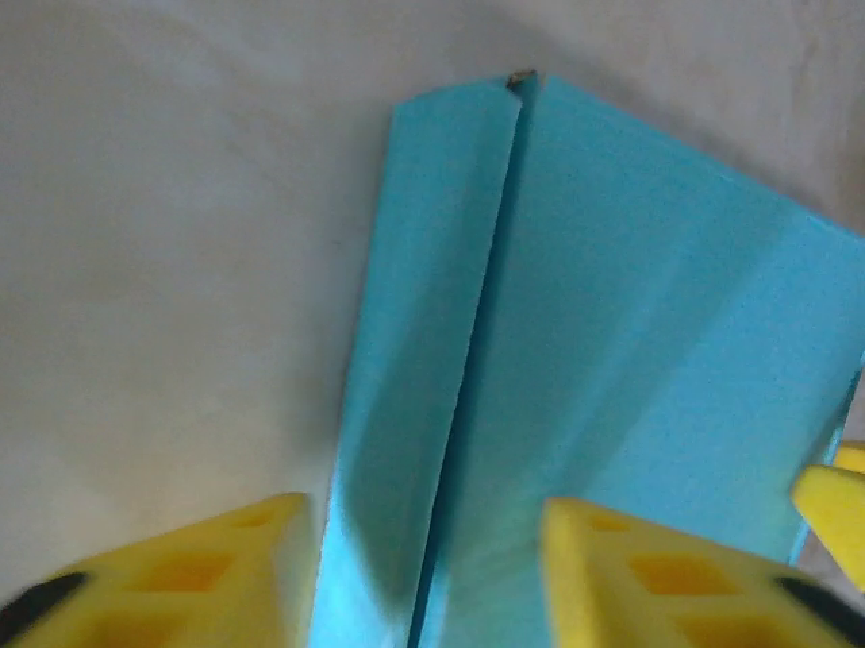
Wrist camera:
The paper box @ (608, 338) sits 4.7 cm from the gripper's fingertips.
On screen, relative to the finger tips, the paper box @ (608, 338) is higher.
